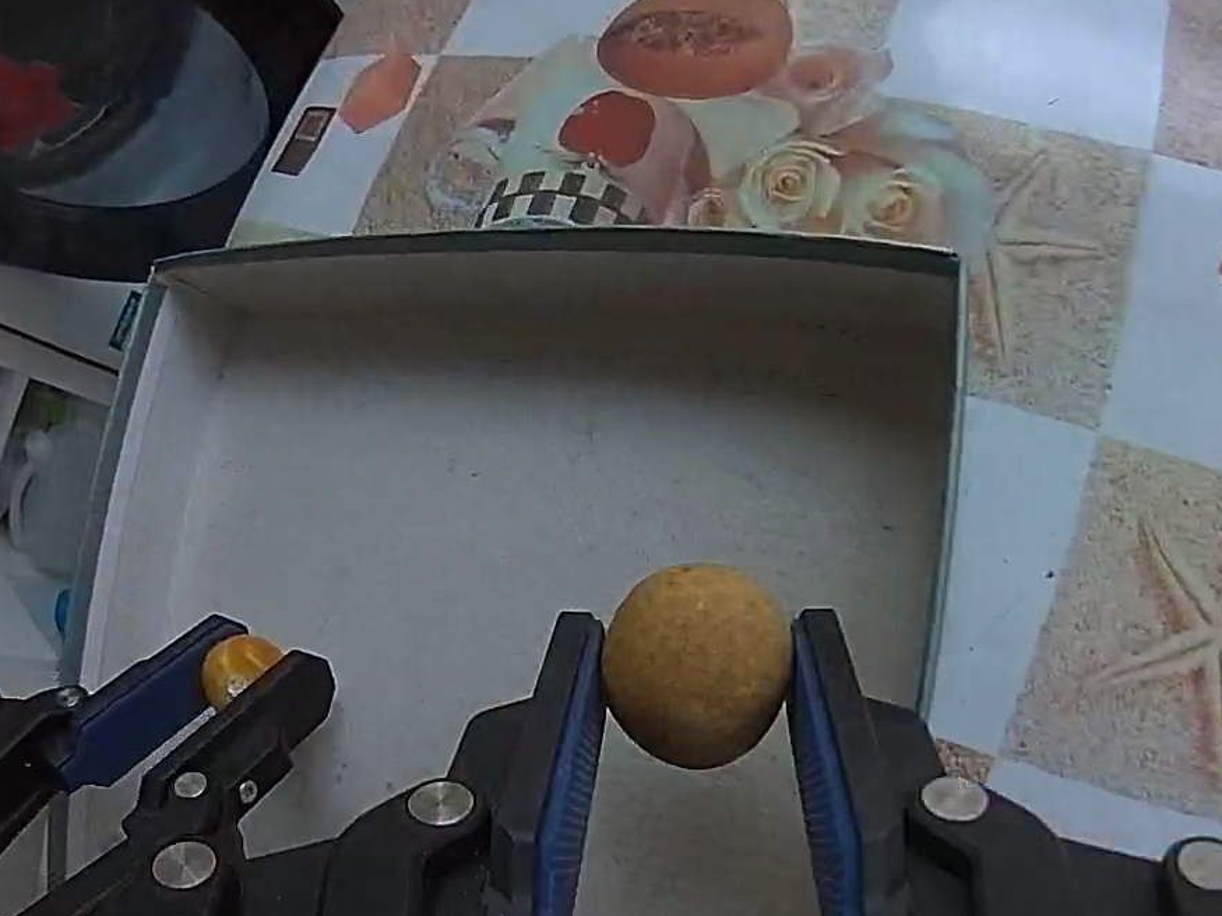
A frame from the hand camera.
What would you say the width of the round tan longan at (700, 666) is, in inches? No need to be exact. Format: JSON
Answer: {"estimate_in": 1}
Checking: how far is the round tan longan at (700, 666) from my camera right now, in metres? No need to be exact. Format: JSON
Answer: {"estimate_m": 0.11}
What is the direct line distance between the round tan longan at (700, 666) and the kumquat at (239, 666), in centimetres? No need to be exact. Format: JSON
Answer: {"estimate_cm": 12}
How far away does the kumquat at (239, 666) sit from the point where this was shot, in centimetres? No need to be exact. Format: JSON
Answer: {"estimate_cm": 17}
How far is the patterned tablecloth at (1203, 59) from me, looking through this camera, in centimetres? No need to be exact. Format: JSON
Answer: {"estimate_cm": 16}
